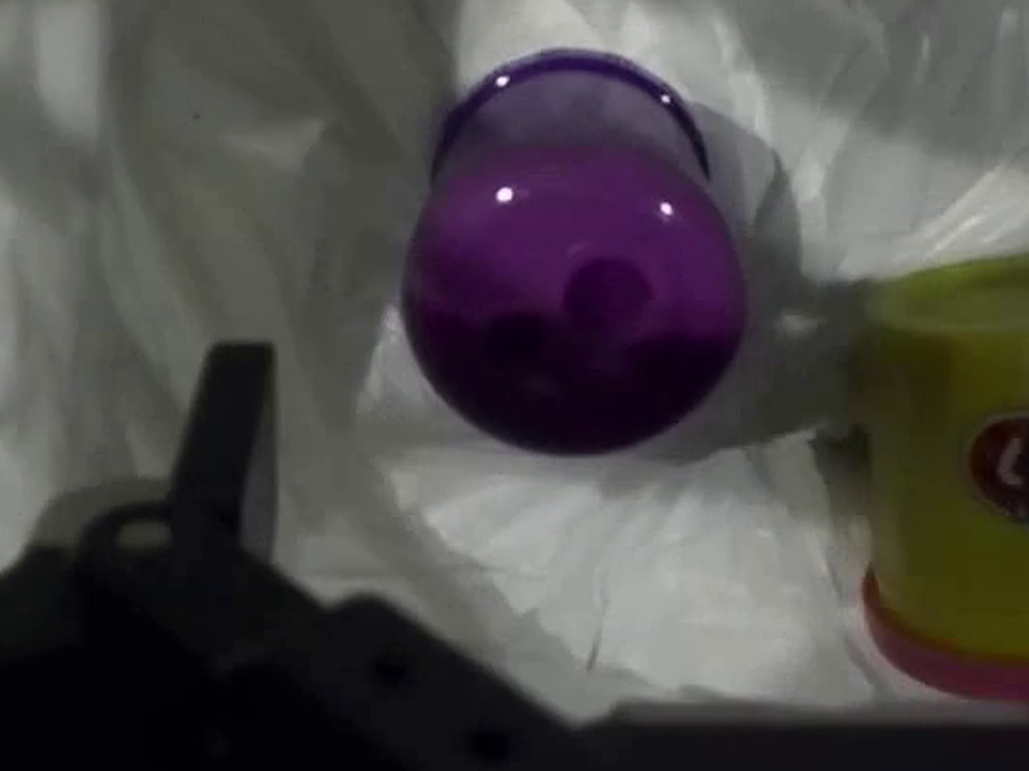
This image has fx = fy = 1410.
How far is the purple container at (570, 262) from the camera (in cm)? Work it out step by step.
Actual size ~ 4.3 cm
Edges: (402, 291), (722, 218)
Apparent size = sqrt((722 - 402)**2 + (291 - 218)**2) = 328 px
Depth = focal length * actual size / apparent size = 1410 * 4.3 / 328 = 18.5 cm
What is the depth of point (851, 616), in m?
0.259
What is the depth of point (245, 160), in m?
0.242
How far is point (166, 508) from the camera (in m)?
0.117
